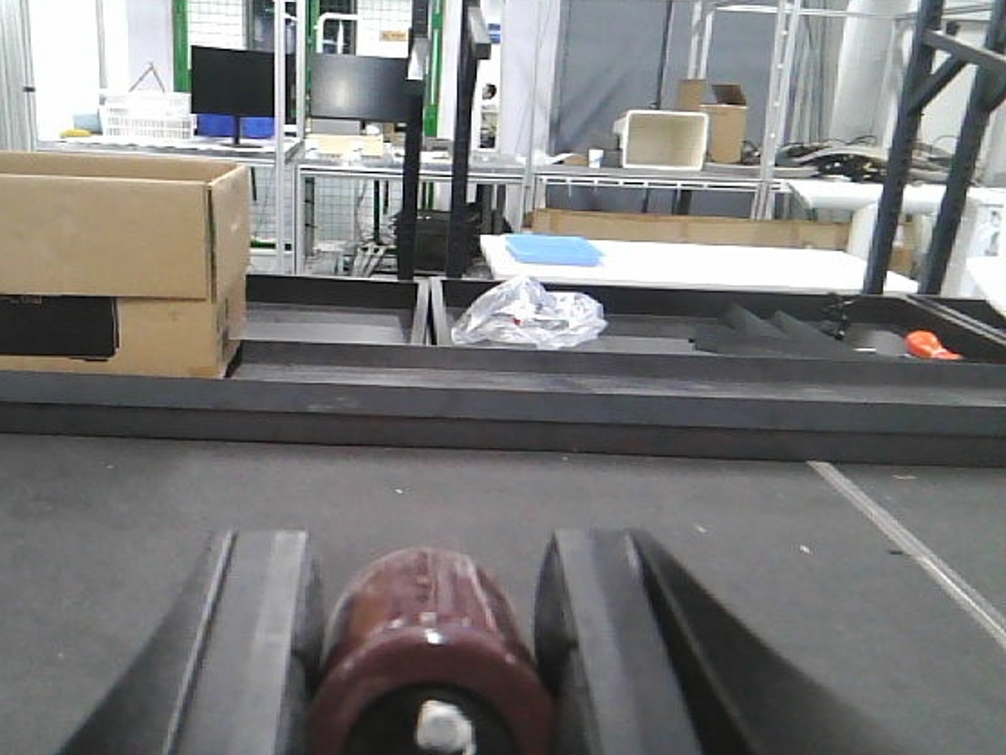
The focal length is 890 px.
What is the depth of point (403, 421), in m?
1.008
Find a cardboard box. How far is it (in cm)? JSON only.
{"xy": [51, 248], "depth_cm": 95.6}
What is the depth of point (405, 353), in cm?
117.2
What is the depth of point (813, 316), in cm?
179.8
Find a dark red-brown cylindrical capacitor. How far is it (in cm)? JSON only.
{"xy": [428, 672], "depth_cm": 9.1}
